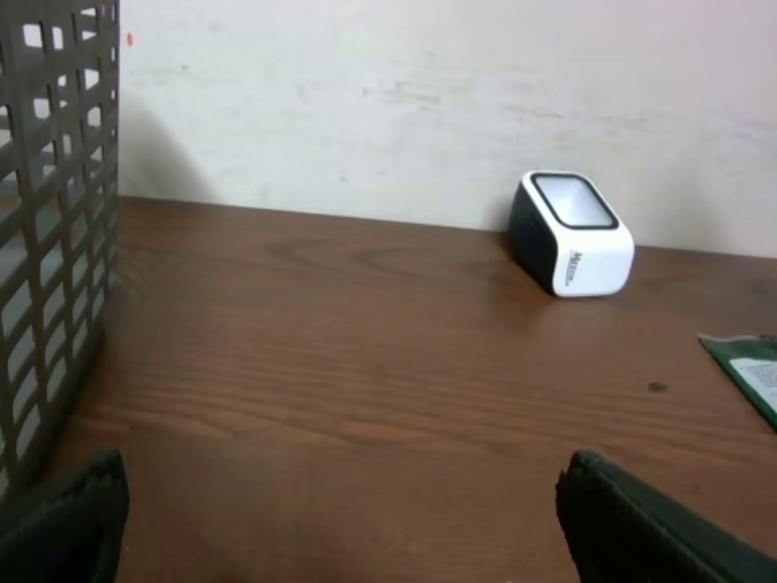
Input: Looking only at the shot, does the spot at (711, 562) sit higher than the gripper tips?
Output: no
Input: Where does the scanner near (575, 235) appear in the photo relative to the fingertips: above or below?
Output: above
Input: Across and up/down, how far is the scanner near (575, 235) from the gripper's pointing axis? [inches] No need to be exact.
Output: right: 8, down: 4
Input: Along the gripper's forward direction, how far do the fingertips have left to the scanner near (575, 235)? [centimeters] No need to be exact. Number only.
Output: 38
